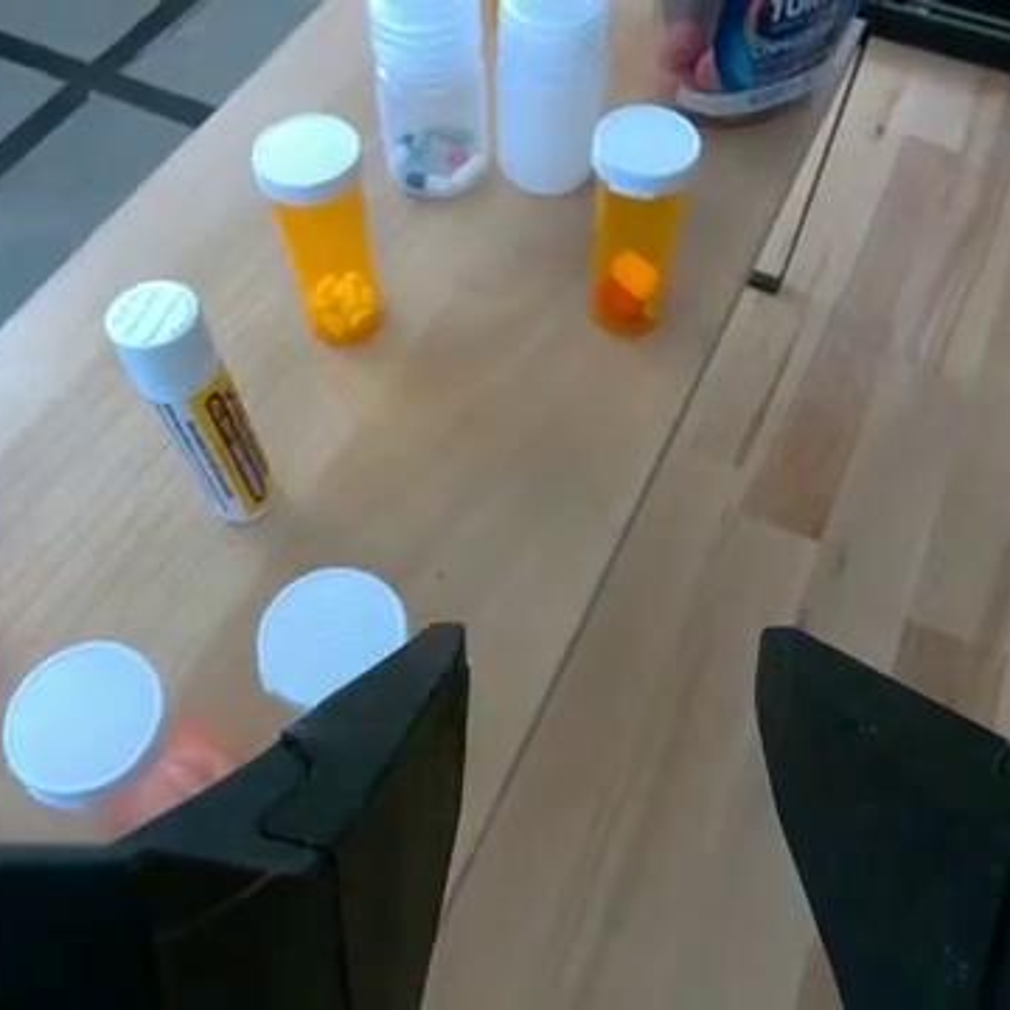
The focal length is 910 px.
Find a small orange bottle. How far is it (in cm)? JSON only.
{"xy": [307, 150], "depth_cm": 22.2}
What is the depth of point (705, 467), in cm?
42.4
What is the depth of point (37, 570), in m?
0.229
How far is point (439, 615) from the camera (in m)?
0.226
